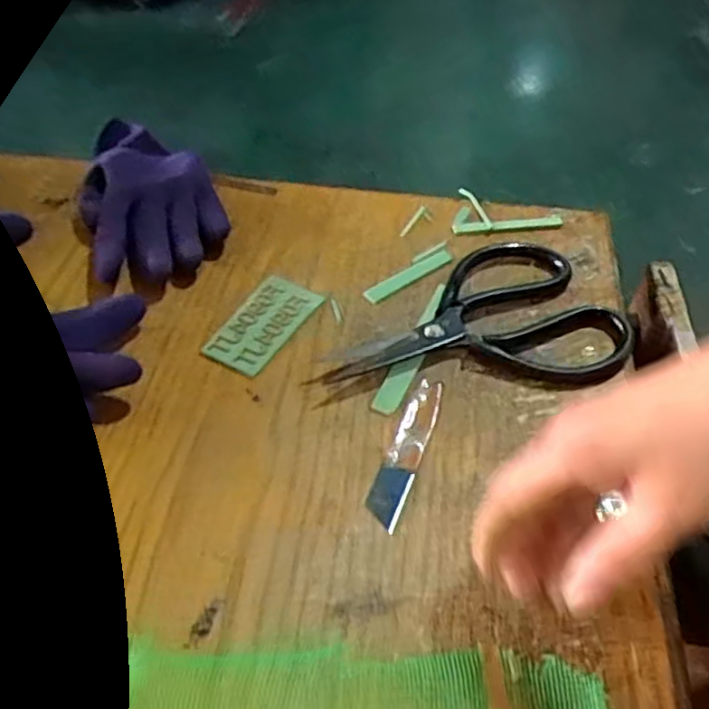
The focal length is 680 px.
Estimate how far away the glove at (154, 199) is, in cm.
49.3
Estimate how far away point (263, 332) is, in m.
0.42
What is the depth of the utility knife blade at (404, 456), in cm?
36.2
